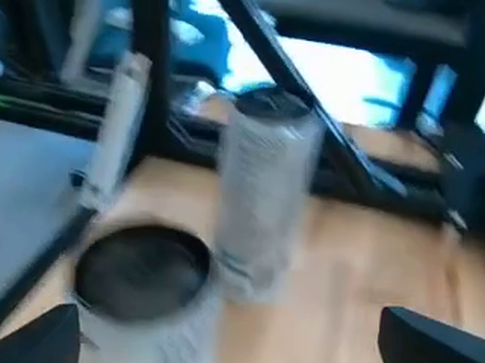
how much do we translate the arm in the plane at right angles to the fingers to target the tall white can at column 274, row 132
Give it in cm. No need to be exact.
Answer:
The offset is 3 centimetres right and 2 centimetres up.
